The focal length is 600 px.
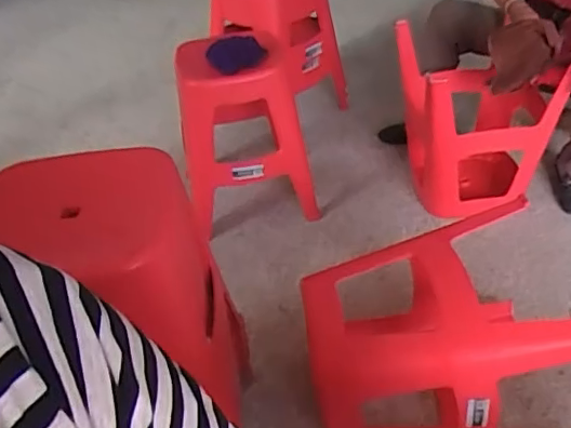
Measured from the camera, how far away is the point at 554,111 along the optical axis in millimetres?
1420

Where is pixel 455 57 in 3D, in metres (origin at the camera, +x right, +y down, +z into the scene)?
(0.517, -0.474, 1.833)

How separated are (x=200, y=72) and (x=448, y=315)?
92.4 centimetres

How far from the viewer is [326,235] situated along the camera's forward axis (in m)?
1.760

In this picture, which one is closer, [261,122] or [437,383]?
[437,383]

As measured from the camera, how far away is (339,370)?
1.054m

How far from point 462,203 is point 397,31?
51.4cm

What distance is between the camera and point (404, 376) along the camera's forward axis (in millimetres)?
1021

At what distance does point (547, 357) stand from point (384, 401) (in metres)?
0.391

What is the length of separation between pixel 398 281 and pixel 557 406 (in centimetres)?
42.3

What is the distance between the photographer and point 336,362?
105.2 centimetres

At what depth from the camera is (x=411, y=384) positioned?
3.361 feet

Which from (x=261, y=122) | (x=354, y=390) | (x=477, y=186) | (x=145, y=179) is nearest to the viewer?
(x=145, y=179)

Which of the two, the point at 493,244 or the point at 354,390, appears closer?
the point at 354,390

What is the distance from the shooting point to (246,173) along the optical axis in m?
1.645

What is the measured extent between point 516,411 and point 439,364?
0.370m

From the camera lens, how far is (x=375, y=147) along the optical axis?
2.088 metres

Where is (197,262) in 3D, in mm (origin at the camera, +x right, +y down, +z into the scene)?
(-156, 85, 1066)

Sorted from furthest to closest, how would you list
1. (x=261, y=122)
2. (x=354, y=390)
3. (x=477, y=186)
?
(x=261, y=122) > (x=477, y=186) > (x=354, y=390)

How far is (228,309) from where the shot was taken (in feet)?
3.845

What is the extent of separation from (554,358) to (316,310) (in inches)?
16.14

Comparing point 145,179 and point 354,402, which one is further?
point 354,402

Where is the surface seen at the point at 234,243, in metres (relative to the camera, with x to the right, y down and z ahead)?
(-0.149, 0.086, 1.747)
